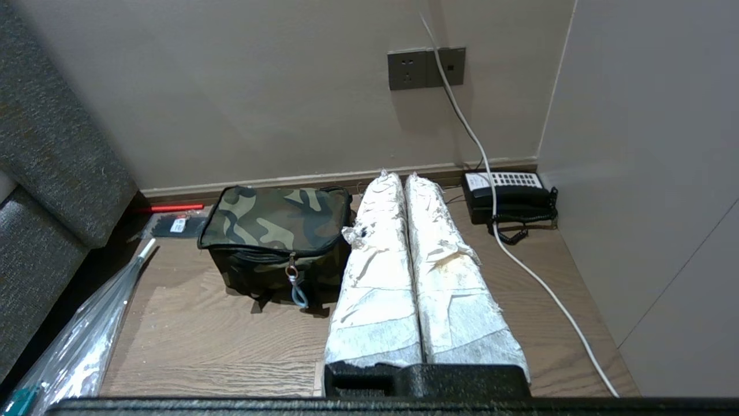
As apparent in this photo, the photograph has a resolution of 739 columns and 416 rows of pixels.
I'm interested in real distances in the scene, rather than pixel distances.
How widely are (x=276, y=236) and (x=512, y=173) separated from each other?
0.67 meters

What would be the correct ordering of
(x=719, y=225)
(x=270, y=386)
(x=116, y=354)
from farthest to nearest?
(x=116, y=354) → (x=270, y=386) → (x=719, y=225)

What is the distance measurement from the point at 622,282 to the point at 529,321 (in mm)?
191

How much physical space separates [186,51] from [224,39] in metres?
0.10

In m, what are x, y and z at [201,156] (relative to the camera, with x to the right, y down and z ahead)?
(-0.464, -0.153, 1.025)

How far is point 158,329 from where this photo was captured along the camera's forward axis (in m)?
0.86

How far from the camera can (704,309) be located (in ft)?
1.70

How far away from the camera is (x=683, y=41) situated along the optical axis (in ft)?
1.70

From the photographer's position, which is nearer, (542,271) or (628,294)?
(628,294)

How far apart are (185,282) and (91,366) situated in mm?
249

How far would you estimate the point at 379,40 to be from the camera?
81.2 cm

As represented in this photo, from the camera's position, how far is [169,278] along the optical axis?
958 mm

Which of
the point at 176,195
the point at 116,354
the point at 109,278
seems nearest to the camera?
the point at 116,354

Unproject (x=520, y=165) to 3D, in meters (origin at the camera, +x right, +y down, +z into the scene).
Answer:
(0.423, -0.131, 1.052)

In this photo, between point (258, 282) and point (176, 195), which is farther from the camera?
point (176, 195)

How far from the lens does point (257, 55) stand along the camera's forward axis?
2.728 feet

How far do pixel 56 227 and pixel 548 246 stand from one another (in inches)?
44.64

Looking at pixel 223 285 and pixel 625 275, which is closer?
pixel 625 275

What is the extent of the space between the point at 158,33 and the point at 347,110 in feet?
1.45

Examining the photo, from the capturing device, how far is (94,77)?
33.92 inches

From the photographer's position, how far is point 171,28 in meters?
0.79

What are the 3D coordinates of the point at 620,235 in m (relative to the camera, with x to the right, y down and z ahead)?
(0.468, 0.043, 0.692)

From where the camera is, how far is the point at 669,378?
1.942 ft
